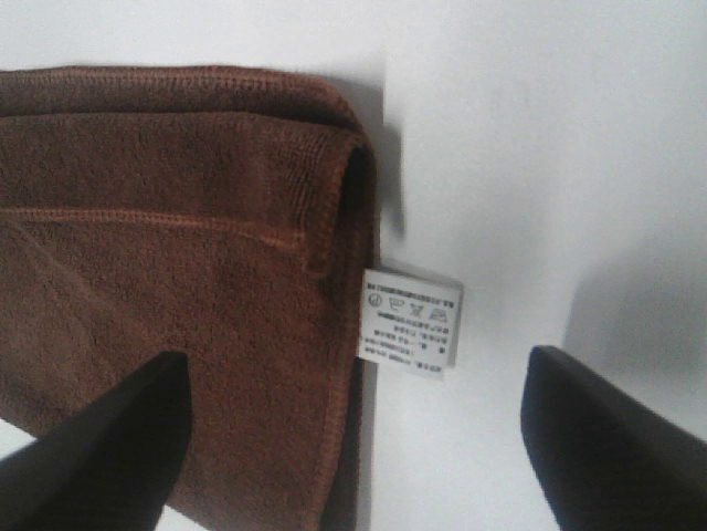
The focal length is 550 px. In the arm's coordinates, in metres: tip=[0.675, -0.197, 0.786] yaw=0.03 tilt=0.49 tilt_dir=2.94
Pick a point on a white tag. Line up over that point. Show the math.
White tag: at (409, 321)
Spot straight below the gripper: (393, 350)
Error right in the picture ≈ 0.003 m
Error up in the picture ≈ 0.009 m
Picture right, in the arm's axes = (cos(yaw), sin(yaw)) = (cos(0.03), sin(0.03)) = (1.000, 0.030)
Picture up, in the arm's axes = (-sin(yaw), cos(yaw)) = (-0.030, 1.000)
Move = error right × picture right + error up × picture up = 0.003 × (1.000, 0.030) + 0.009 × (-0.030, 1.000) = (0.003, 0.009) m
Goal = tip + move = (0.675, -0.197) + (0.003, 0.009) = (0.678, -0.188) m
Distance to move = √(0.003² + 0.009²) = 0.009 m
Lined up before moving (within 0.02 m)? 0.009 < 0.02, so yes
